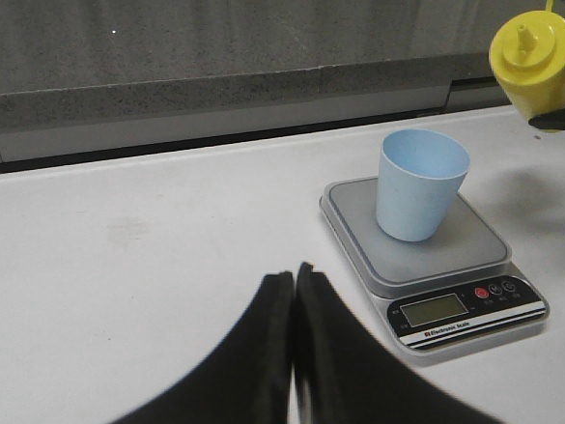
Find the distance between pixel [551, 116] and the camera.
413 mm
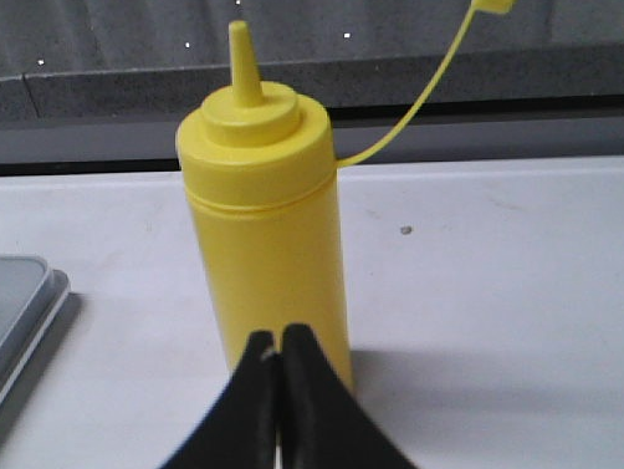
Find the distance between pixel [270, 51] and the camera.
493 mm
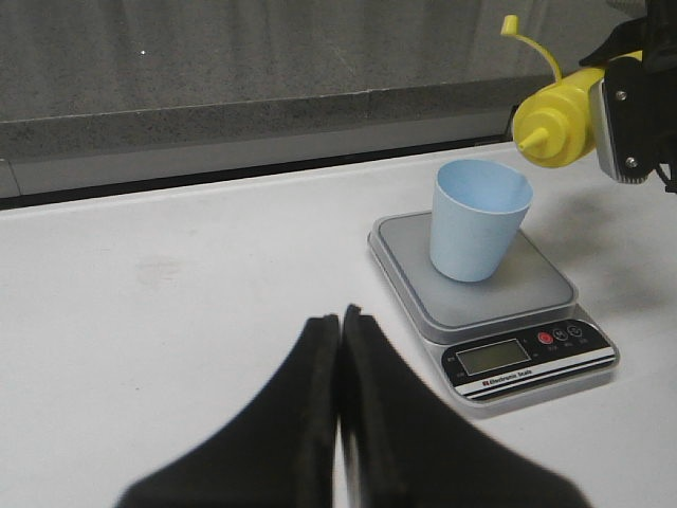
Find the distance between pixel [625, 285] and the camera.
503 mm
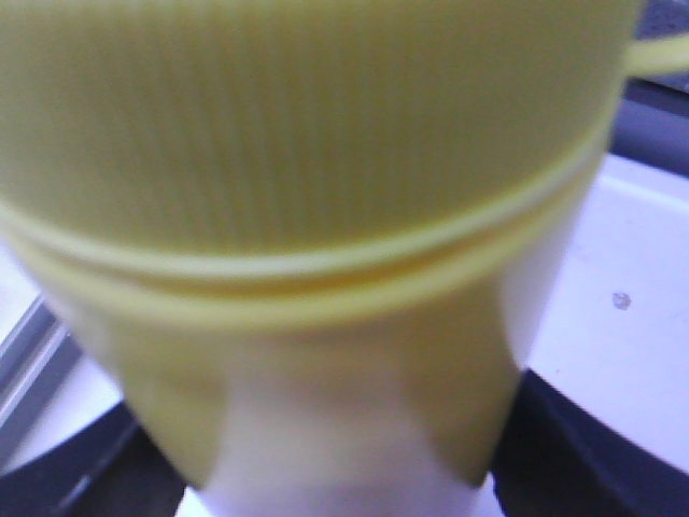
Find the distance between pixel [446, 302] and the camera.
45 mm
